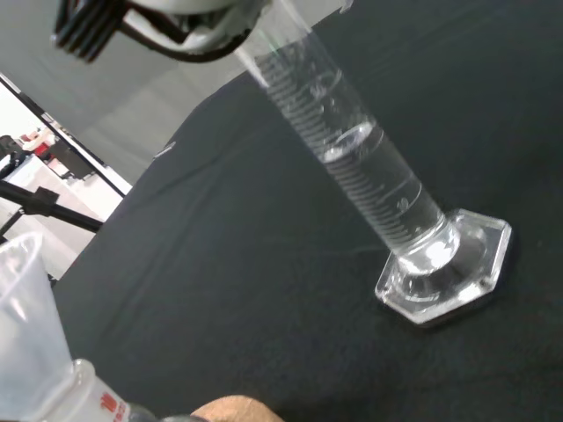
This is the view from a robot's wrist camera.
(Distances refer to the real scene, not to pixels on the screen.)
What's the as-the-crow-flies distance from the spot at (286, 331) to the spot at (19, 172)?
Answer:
99.2 inches
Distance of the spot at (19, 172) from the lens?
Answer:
97.5 inches
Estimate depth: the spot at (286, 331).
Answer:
10.8 inches
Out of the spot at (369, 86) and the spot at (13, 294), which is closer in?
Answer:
the spot at (13, 294)
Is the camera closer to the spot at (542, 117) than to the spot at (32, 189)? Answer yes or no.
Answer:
yes
